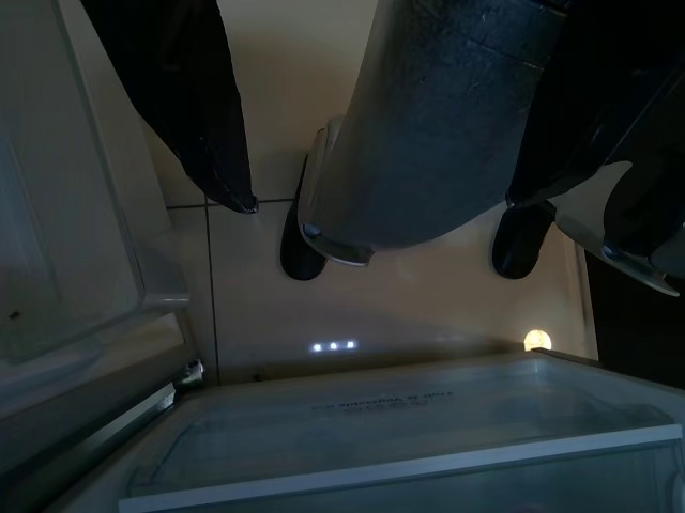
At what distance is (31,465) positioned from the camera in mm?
212

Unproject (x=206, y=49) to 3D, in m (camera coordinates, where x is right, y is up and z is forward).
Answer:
(-0.025, 0.039, 0.075)

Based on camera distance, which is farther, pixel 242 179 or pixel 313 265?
pixel 313 265

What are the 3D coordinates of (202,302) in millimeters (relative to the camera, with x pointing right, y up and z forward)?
(-191, -51, 572)

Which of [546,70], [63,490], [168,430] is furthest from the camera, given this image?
[168,430]

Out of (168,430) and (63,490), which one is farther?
(168,430)

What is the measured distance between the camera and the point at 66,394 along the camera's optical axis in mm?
253

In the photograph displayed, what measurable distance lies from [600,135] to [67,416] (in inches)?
11.59

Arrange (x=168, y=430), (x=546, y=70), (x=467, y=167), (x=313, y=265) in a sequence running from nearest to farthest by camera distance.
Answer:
(x=546, y=70) → (x=467, y=167) → (x=168, y=430) → (x=313, y=265)

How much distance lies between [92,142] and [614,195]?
0.390 meters

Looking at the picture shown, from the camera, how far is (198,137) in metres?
0.081

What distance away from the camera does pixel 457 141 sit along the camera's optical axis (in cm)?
13.0

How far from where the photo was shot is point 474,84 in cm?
10.9

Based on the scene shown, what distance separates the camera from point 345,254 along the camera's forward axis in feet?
0.976

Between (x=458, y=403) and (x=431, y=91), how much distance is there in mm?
396

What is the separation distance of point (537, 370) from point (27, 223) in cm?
54.5

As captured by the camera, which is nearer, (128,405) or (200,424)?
(128,405)

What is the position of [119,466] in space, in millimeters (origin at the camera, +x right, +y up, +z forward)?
(-162, -145, 303)

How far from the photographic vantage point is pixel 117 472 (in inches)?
11.67

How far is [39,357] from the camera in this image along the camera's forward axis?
7.57 inches

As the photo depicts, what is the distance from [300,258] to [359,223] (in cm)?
36.2

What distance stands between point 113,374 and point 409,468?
0.231 meters

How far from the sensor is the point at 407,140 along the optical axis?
13.5 centimetres
